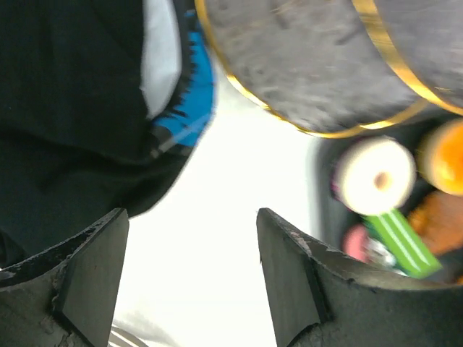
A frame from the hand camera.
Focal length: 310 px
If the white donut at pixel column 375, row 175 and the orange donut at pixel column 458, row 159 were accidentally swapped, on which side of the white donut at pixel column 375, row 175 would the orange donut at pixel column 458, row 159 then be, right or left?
left
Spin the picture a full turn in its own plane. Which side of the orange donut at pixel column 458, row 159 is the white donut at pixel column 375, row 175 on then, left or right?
left
